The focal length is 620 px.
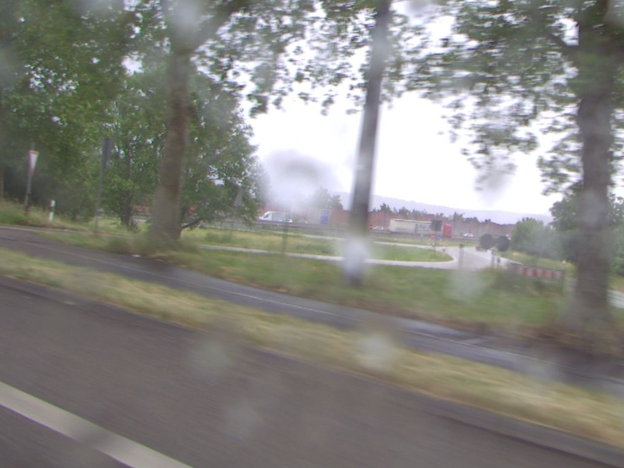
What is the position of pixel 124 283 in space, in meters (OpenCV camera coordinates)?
(-2.85, 0.74, 10.42)

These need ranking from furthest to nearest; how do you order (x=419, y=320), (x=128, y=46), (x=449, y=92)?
1. (x=128, y=46)
2. (x=419, y=320)
3. (x=449, y=92)

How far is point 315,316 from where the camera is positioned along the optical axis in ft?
31.6

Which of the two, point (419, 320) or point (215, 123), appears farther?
point (215, 123)

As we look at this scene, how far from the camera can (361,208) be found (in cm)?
1454

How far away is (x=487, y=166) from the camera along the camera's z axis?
45.1 feet

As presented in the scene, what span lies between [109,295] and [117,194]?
7618 cm

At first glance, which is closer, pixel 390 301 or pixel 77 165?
pixel 390 301

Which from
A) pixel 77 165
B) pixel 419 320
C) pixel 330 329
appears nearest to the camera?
pixel 330 329

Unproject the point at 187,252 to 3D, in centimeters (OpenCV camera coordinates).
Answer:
(-300, 44, 1630)

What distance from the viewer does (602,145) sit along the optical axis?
916cm

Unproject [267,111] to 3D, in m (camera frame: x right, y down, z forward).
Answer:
(-1.24, -3.56, 19.43)

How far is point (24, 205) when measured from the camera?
34.2 m

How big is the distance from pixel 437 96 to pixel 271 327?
141 inches

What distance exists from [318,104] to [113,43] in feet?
20.7

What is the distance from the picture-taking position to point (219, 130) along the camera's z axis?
18921mm

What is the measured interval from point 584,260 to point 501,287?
1081 centimetres

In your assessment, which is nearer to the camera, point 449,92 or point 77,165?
point 449,92

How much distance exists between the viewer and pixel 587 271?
920cm

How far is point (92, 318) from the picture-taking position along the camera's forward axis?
8207 millimetres

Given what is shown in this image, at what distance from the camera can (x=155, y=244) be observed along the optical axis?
15932 millimetres

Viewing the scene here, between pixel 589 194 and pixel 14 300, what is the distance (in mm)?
8246

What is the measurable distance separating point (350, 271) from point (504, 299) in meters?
5.37
